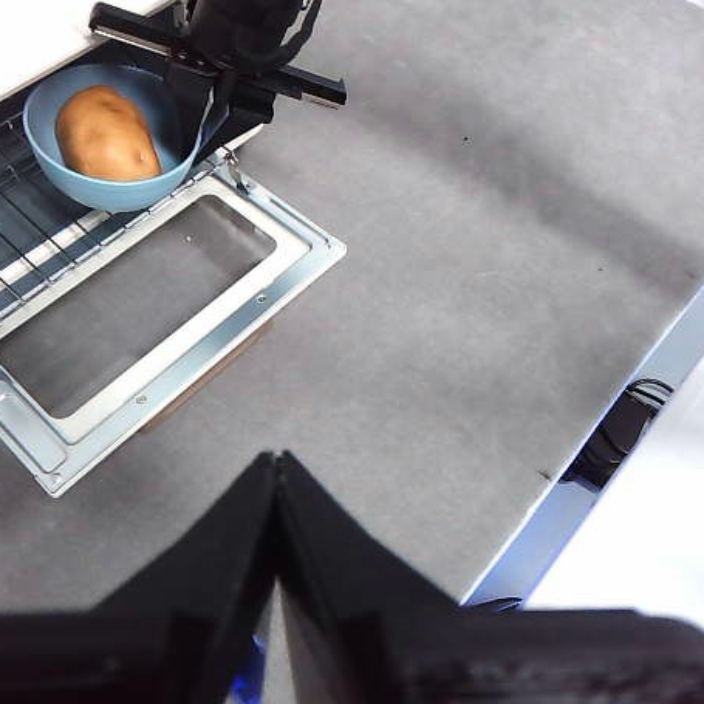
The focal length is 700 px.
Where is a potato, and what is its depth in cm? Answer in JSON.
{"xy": [110, 133], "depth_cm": 50.1}
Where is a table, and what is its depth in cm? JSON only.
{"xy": [511, 240], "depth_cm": 63.4}
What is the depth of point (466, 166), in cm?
68.0
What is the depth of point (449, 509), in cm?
50.5
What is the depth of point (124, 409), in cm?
48.9
